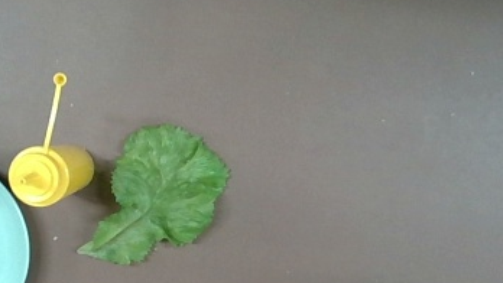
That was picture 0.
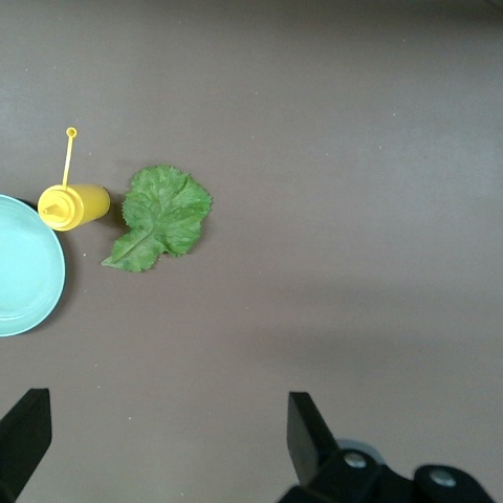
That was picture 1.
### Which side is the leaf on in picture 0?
left

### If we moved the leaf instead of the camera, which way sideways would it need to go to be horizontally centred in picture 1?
right

